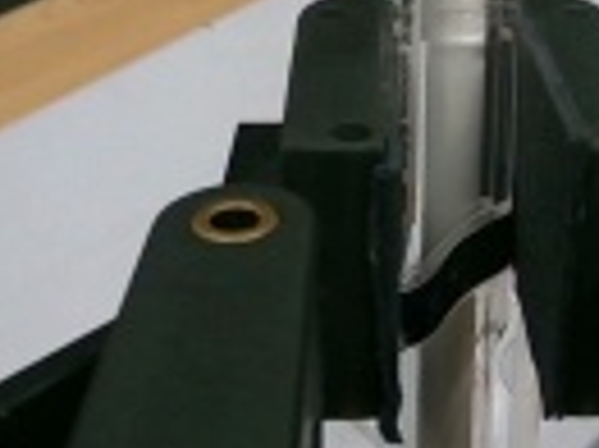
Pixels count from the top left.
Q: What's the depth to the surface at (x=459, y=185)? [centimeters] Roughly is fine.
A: roughly 10 centimeters
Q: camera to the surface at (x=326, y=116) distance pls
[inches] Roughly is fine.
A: roughly 3 inches
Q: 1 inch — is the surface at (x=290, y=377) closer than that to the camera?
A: no
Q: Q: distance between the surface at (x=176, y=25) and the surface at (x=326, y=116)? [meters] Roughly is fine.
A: roughly 0.40 meters
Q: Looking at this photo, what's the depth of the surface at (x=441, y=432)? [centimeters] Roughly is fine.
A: roughly 9 centimeters
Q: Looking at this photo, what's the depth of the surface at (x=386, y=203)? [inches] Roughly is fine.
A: roughly 3 inches
